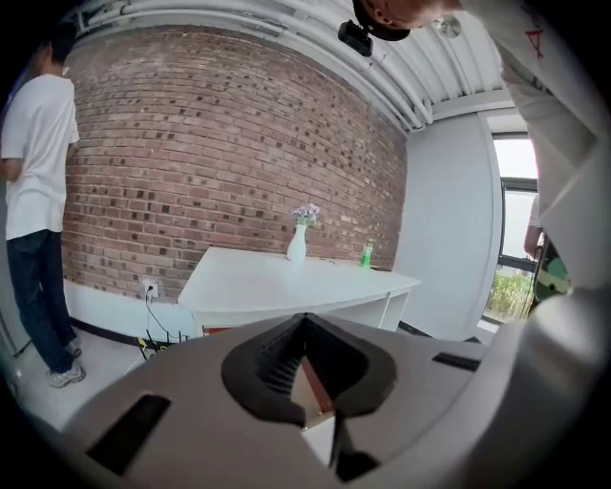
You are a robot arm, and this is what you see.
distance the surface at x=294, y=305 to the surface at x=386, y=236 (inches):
60
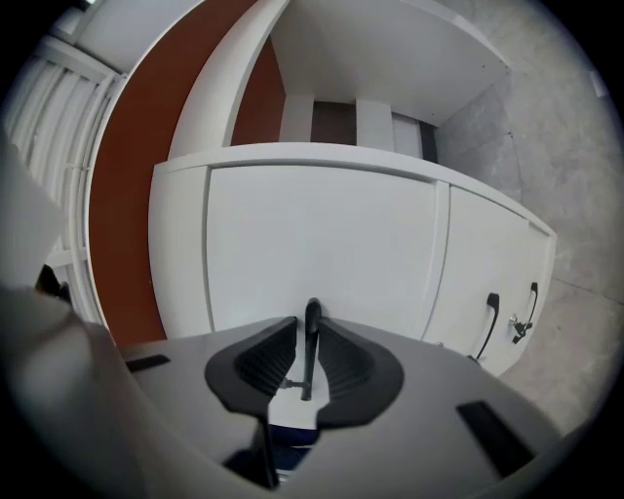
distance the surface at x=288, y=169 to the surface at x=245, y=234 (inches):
2
